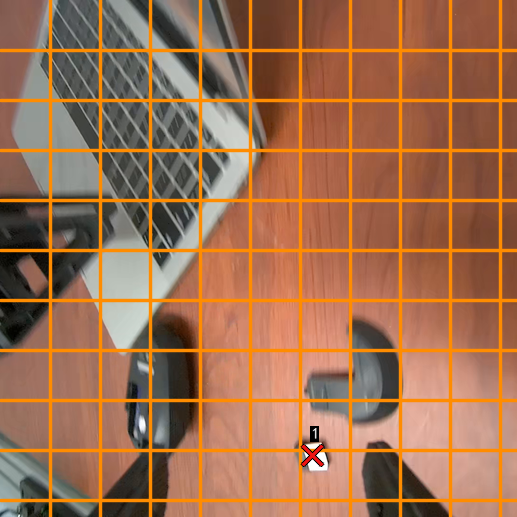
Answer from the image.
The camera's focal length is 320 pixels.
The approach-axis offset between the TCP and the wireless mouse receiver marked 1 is 7 cm.
